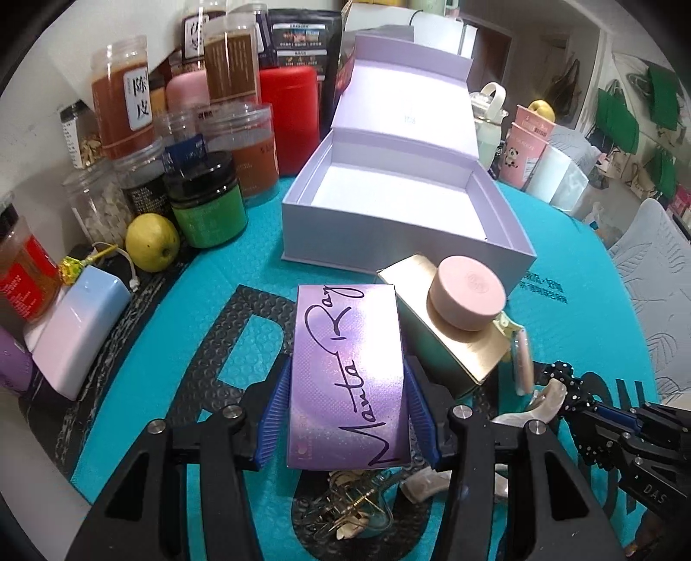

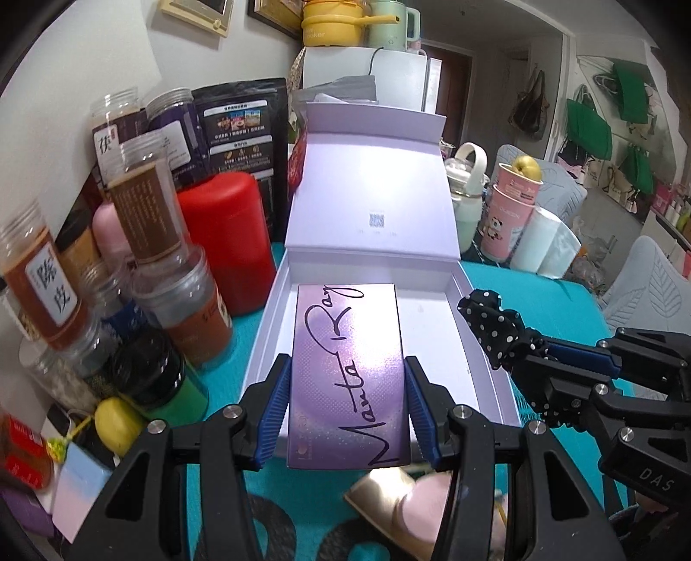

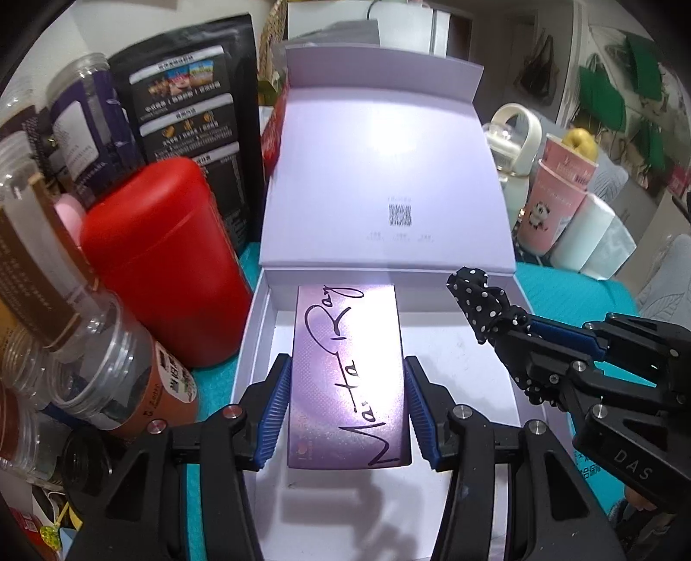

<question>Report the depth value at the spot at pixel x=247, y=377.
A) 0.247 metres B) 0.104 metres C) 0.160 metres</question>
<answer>C)</answer>
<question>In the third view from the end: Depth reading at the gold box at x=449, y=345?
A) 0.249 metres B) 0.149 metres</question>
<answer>B)</answer>
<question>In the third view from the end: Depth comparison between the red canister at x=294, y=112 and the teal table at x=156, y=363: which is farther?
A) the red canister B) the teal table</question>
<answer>A)</answer>
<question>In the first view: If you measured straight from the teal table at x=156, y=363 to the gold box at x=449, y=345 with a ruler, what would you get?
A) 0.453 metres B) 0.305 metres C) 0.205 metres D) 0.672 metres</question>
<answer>C)</answer>
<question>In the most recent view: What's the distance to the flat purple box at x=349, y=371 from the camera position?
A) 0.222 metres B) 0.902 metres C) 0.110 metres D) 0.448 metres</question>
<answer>C)</answer>
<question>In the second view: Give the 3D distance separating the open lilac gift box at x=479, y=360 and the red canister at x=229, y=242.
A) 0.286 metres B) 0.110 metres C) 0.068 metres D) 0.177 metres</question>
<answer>A)</answer>
